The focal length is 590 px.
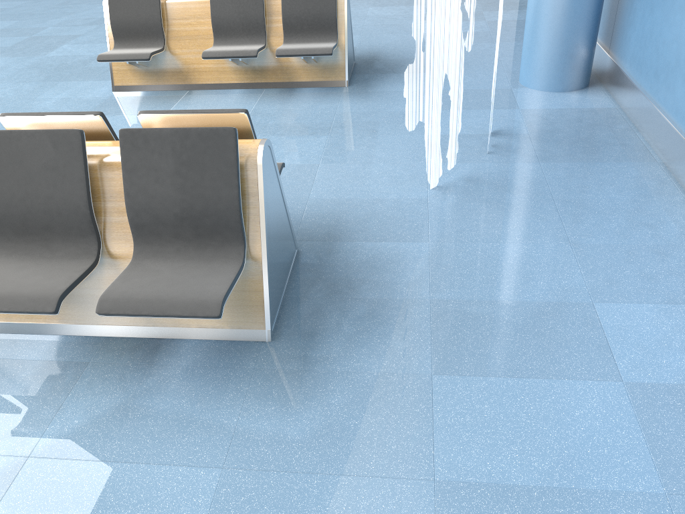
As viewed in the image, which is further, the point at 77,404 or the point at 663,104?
the point at 663,104

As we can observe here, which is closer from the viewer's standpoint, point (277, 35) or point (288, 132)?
point (288, 132)

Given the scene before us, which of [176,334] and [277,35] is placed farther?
[277,35]

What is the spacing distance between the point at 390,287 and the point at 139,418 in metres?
1.28

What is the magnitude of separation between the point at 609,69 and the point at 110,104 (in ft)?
14.3

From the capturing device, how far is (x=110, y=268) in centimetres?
263

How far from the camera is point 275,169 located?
268 cm

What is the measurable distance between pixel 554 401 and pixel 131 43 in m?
4.98

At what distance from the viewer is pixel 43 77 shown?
20.5 ft

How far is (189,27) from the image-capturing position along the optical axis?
215 inches

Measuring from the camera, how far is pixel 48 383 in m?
2.49

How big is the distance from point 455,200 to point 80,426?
2345 millimetres

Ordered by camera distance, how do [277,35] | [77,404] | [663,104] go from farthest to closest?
1. [277,35]
2. [663,104]
3. [77,404]

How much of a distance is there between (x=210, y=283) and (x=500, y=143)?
2655 mm

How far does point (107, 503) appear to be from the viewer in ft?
6.58

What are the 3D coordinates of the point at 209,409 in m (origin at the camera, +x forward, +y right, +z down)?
(2.32, -0.52, 0.60)

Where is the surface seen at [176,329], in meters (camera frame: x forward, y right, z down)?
(2.67, -0.74, 0.33)

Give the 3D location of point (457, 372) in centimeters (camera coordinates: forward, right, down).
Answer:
(241, 47, 47)

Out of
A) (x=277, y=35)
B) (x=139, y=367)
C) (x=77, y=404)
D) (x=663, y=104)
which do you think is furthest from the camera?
(x=277, y=35)

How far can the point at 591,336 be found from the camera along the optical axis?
8.32 ft

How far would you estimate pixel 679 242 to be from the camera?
308cm

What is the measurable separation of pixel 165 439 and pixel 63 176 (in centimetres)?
117

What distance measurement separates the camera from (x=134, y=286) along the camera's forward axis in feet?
7.67
